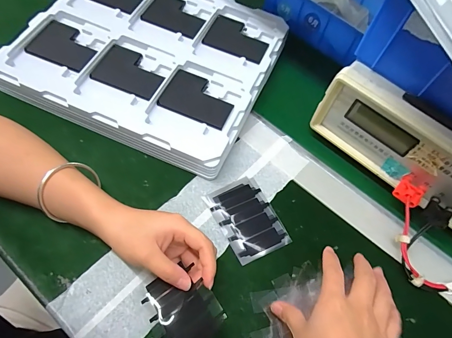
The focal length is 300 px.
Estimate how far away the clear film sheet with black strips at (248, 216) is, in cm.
35.8
